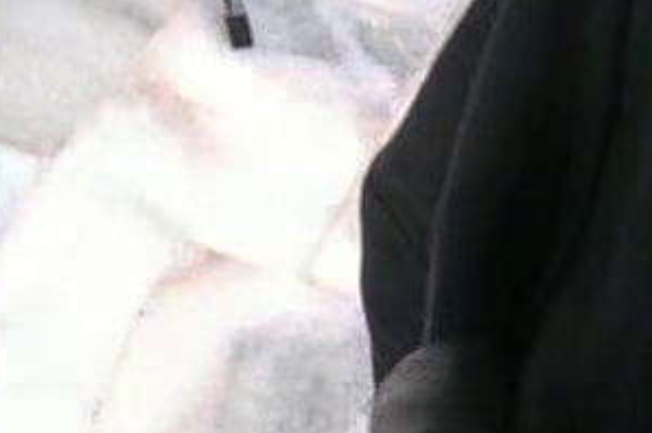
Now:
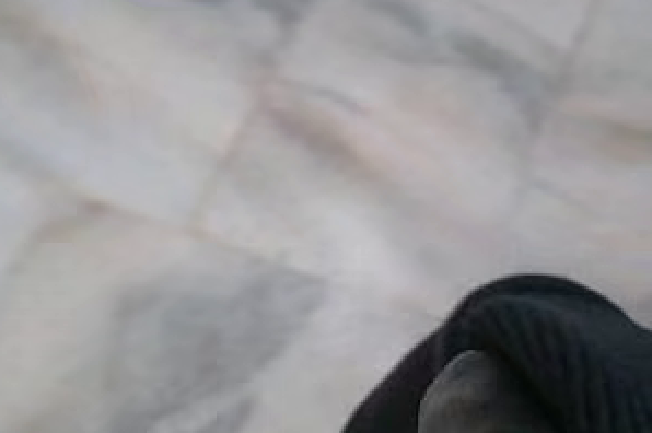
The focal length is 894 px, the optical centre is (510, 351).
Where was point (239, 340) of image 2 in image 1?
[345, 384]
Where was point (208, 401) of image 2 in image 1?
out of view
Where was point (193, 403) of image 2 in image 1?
out of view
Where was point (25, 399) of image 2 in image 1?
out of view
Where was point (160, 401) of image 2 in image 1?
out of view
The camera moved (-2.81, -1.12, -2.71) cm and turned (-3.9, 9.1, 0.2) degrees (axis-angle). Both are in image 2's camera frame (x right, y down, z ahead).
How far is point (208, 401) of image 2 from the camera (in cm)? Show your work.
Match in image 1: out of view, so can't triangulate
Estimated depth ≈ 70.7 cm
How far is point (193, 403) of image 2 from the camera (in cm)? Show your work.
Match in image 1: out of view, so can't triangulate
Estimated depth ≈ 70.3 cm
